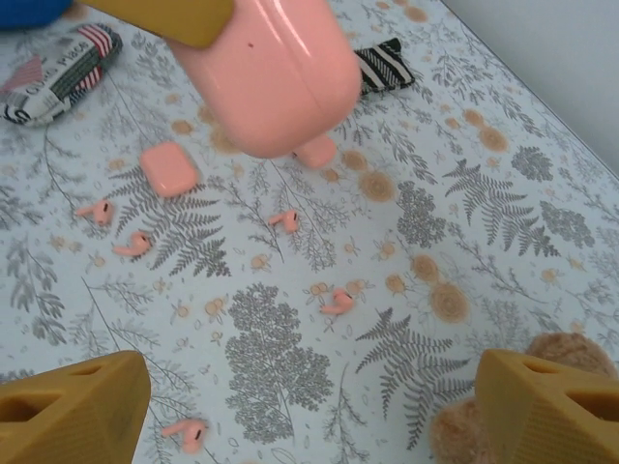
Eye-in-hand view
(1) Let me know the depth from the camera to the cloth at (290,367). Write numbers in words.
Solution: Thirty-three centimetres.
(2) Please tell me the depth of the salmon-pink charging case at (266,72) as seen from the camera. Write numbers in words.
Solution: Ten centimetres.
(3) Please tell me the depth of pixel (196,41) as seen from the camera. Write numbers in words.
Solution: Ten centimetres.
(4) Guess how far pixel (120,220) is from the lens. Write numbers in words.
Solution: Thirty-six centimetres.
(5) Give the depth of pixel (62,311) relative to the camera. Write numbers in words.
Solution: Thirty-one centimetres.
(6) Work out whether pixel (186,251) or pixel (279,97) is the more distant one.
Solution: Pixel (186,251).
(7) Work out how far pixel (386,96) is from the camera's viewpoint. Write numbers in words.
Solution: Fifty-one centimetres.
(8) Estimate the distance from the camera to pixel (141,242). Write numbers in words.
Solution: Thirty-four centimetres.
